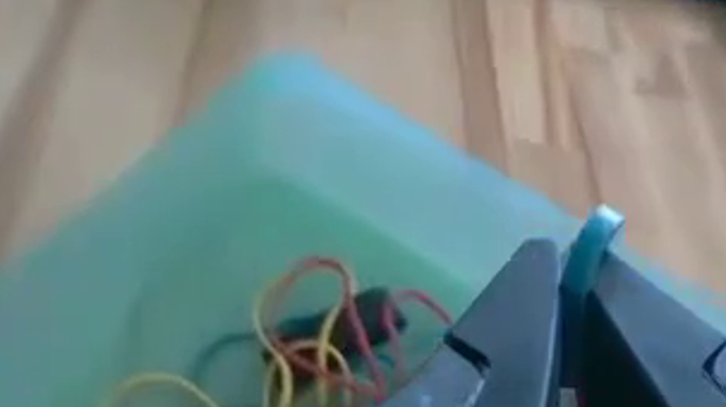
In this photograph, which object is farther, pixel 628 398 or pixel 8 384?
pixel 8 384

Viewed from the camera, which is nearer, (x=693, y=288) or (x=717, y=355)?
(x=717, y=355)

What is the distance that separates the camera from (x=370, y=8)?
1.515 feet

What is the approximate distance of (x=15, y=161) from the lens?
371mm

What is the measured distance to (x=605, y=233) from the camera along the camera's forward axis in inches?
3.75

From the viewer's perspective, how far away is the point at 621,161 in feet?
1.37

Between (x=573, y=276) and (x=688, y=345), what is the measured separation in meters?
0.02

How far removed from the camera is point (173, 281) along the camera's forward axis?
345mm

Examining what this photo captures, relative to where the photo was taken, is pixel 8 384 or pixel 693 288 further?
pixel 693 288

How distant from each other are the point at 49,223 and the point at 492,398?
32.3 centimetres

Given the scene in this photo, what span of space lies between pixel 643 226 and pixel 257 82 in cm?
20.9

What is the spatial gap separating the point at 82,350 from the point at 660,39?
1.239ft

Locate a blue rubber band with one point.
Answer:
(597,226)

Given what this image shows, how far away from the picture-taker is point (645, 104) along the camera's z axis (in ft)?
1.47

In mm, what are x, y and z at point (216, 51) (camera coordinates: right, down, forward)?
(-74, -80, 425)

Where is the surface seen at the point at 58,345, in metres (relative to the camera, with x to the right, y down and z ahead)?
(-0.112, 0.053, 0.325)

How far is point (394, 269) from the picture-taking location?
0.36 metres

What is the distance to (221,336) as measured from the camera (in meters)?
0.33
